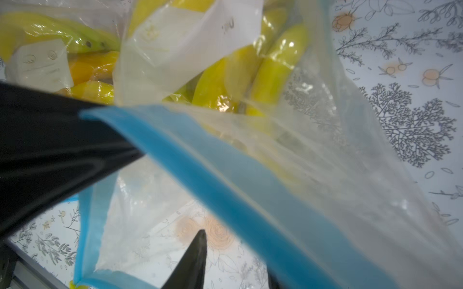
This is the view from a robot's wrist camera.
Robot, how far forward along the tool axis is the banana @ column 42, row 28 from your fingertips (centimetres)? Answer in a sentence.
Along where the gripper points, the separation between its tips and the banana @ column 42, row 28 is 15.4cm.
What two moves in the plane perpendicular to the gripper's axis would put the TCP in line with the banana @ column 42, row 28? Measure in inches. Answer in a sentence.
Aligning the claw with the banana @ column 42, row 28 in the gripper's frame takes 8.6in to the left and 4.6in up.
